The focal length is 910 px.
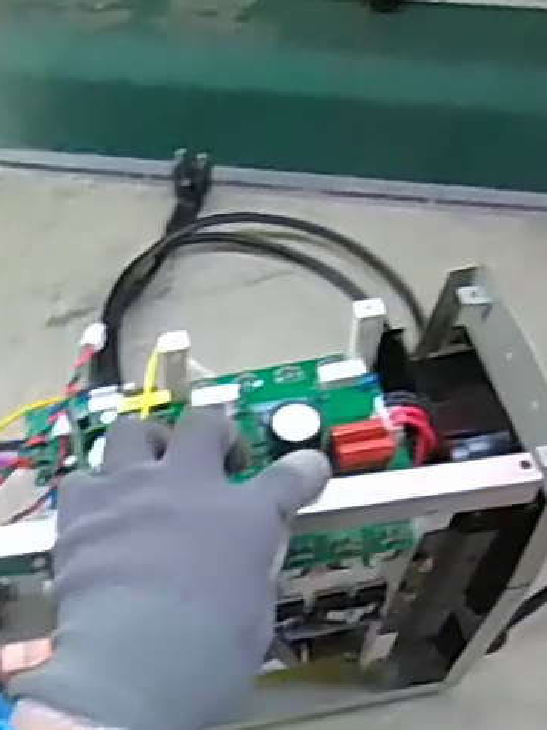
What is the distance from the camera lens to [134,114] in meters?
0.975

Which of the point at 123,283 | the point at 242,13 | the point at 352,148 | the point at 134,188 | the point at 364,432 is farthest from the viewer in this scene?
the point at 242,13

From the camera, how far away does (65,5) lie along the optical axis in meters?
1.042

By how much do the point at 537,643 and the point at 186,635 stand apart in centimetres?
36.2

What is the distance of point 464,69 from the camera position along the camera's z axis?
0.953 metres

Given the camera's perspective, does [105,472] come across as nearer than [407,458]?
Yes

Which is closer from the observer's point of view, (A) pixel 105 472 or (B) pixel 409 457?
(A) pixel 105 472

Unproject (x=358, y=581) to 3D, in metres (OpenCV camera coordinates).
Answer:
(0.045, 0.115, 0.478)

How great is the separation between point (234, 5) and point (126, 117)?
19.7 cm

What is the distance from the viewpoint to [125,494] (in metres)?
0.330

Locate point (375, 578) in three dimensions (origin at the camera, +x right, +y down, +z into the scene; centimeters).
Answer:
(5.4, 11.4, 47.9)

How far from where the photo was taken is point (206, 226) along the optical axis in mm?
808

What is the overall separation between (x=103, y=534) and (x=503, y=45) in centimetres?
79.2

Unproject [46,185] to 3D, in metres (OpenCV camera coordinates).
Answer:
(-0.211, -0.165, 0.847)

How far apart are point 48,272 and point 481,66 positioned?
0.474 metres

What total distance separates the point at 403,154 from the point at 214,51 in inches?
9.93

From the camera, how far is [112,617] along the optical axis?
0.291 metres

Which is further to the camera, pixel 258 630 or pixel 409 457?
pixel 409 457

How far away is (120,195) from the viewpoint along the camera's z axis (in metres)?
0.837

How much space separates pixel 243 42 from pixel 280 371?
650mm

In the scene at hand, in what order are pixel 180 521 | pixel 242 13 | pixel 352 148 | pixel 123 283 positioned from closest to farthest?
pixel 180 521, pixel 123 283, pixel 352 148, pixel 242 13

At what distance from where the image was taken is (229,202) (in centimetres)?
82.8

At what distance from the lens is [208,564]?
30.6cm
